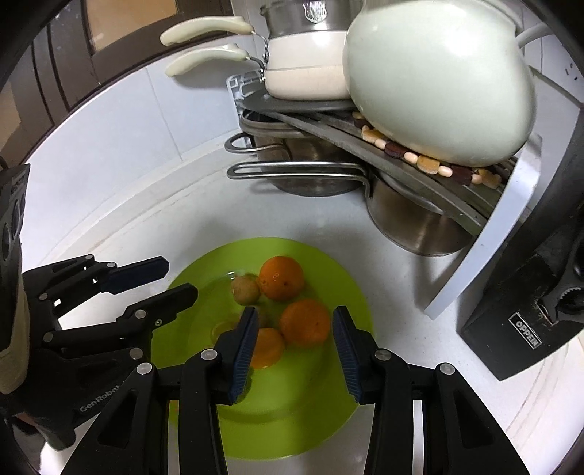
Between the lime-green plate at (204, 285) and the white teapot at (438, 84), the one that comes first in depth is the white teapot.
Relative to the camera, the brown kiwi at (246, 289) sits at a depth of 204 mm.
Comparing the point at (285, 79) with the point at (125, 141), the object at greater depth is the point at (125, 141).
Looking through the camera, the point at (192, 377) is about 61 mm away.
